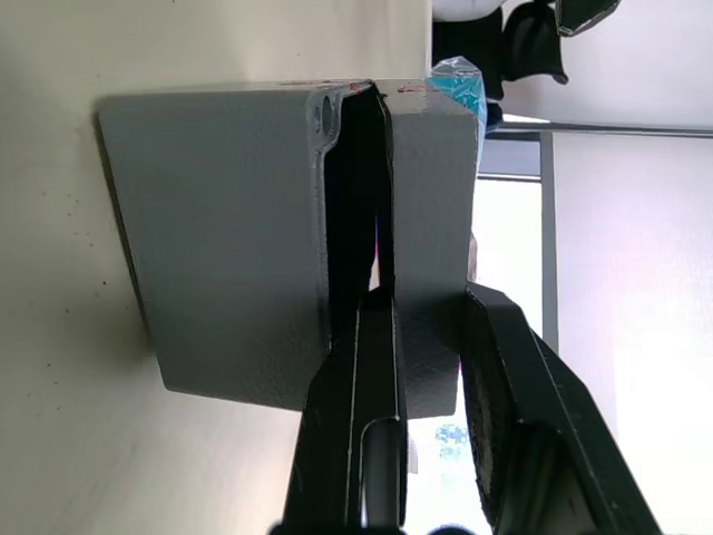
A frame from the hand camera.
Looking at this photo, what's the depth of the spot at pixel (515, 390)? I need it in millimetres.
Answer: Close to 63 mm.
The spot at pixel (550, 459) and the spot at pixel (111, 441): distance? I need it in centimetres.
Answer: 8 cm
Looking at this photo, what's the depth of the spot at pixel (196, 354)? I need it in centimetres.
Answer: I'd estimate 9 cm.
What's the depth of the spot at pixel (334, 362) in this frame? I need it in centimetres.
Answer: The depth is 7 cm.
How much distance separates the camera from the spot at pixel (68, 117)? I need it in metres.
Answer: 0.07 m from the camera.
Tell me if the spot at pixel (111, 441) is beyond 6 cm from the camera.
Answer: Yes
